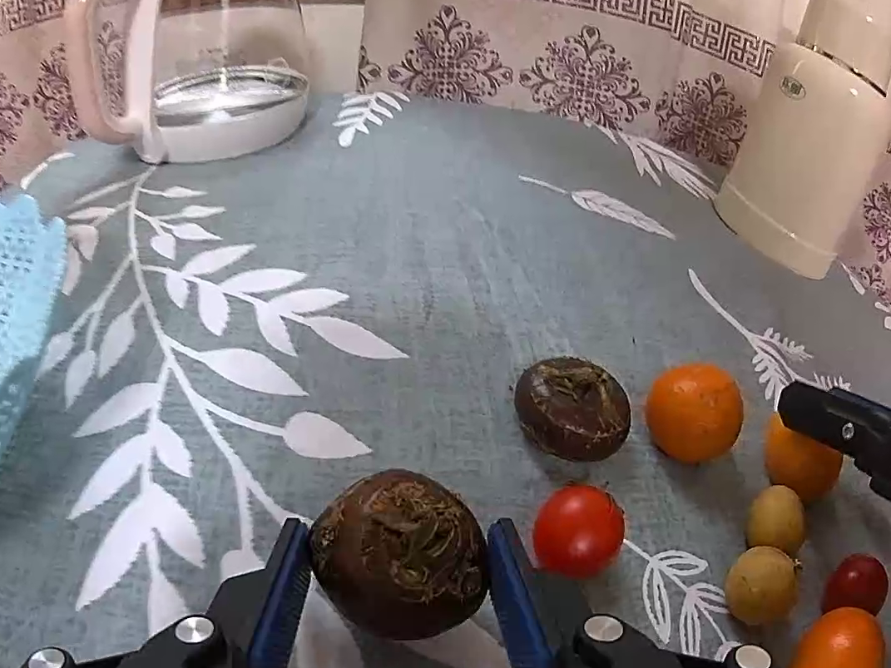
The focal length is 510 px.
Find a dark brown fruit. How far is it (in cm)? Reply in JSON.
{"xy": [398, 549], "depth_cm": 10.7}
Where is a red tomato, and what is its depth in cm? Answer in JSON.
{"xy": [577, 526], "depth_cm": 13.3}
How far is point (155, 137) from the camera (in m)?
0.304
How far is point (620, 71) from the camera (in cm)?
43.2
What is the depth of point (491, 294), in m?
0.231
